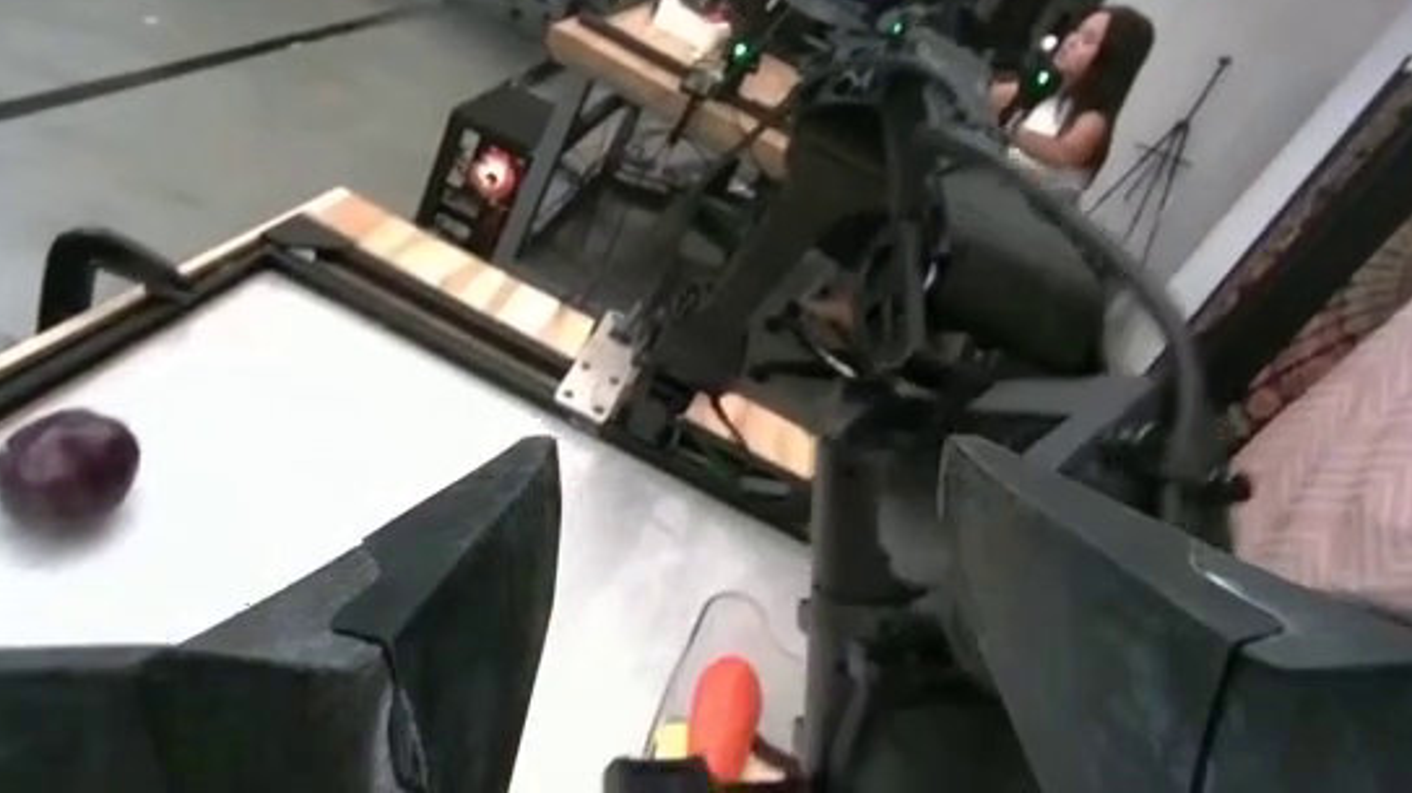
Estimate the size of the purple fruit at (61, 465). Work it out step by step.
Actual span ~ 6.5 cm
Endpoints: (23, 427), (109, 513)
Span in pixels = sqrt((109 - 23)**2 + (513 - 427)**2) = 122 px
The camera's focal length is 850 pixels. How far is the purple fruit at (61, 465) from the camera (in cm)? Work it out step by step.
Distance = focal length * actual span / span in pixels = 850 * 6.5 / 122 = 45.3 cm
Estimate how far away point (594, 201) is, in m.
2.874
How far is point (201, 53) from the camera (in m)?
2.959
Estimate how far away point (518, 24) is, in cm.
493.6
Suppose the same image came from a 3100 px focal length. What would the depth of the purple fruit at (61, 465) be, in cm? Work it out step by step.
Distance = focal length * actual span / span in pixels = 3100 * 6.5 / 122 = 165.2 cm
